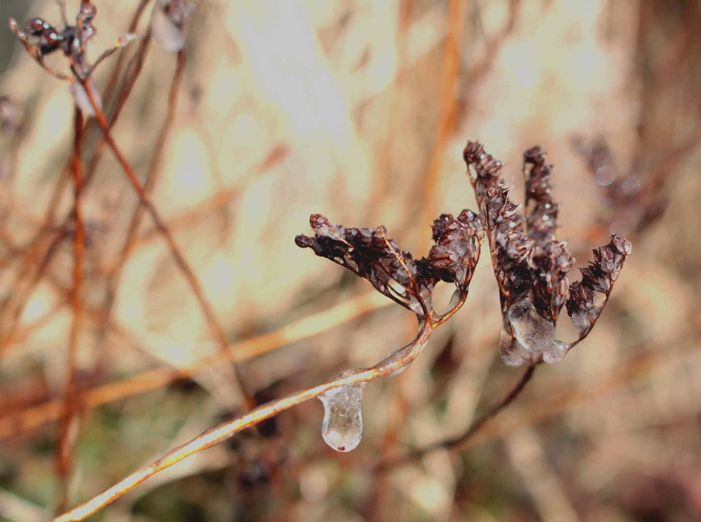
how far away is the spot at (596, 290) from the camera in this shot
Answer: about 3 in
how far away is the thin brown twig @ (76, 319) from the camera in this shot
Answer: about 4 in
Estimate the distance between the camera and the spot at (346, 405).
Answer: about 3 in
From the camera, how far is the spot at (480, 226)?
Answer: about 3 in
